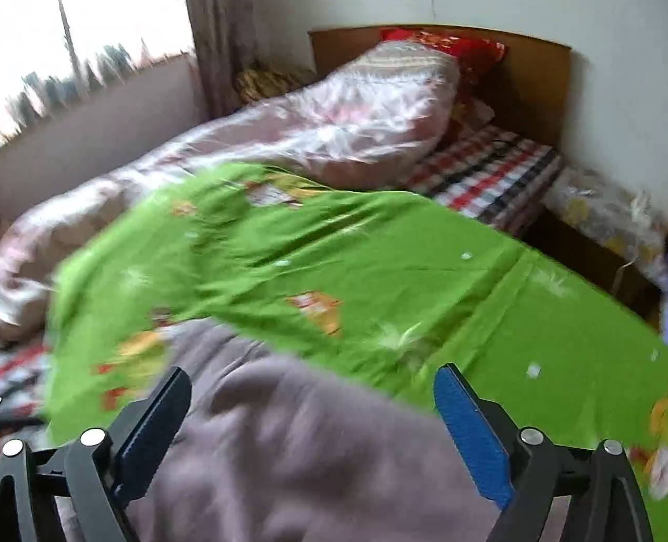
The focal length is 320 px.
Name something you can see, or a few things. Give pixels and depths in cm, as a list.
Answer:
- pants [312,502]: 14.0 cm

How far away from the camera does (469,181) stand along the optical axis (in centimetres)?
86.2

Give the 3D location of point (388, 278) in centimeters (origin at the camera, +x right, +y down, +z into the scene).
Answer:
(5.7, 0.8, 33.5)

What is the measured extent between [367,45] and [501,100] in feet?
2.53

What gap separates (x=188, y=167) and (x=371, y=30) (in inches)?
50.45

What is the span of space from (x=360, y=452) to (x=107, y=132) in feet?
6.96

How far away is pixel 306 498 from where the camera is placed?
142 mm

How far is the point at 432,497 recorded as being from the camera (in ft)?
0.44

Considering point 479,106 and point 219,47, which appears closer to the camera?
point 479,106

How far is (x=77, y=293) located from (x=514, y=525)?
0.55 meters

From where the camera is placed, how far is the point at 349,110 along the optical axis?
1.15 meters

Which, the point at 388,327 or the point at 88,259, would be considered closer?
the point at 388,327

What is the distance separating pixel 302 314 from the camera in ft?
1.00

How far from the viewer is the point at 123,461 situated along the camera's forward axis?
0.05 meters

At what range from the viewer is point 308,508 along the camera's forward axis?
137 mm

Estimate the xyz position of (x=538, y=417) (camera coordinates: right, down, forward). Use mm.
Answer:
(168, 115, 203)

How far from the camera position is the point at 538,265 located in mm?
334

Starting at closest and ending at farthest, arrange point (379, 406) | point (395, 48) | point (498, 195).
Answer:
point (379, 406) < point (498, 195) < point (395, 48)
